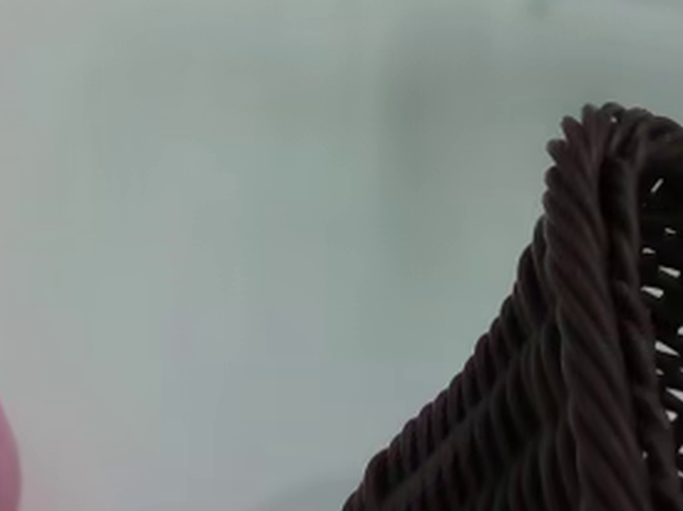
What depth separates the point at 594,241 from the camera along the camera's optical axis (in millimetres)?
291

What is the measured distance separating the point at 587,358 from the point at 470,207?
0.788ft

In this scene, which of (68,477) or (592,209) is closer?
(592,209)

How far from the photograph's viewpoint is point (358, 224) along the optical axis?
1.651 feet

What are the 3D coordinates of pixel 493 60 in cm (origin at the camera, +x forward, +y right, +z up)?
(56.8, 5.7, 7.4)

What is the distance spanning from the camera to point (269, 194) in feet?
1.68

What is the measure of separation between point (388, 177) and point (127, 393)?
0.13m

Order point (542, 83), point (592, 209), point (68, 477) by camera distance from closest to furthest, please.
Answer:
point (592, 209), point (68, 477), point (542, 83)

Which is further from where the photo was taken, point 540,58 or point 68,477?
point 540,58

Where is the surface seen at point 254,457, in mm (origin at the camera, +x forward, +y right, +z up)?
(435, -25, -58)

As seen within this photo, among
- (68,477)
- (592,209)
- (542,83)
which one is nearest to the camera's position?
(592,209)

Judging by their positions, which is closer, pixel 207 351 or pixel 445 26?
pixel 207 351

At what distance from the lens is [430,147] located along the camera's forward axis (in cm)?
53.3

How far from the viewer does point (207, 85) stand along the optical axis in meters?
0.55

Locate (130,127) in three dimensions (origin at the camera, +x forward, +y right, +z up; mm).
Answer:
(534, -75, 46)

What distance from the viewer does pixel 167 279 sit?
0.48m

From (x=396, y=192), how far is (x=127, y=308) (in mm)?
103

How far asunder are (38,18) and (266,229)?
0.15 m

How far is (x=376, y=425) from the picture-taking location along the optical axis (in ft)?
1.46

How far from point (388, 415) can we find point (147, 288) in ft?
0.29

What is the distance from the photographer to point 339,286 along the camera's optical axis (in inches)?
19.05

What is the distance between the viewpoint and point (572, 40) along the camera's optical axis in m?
0.58

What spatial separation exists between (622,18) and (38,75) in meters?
0.23
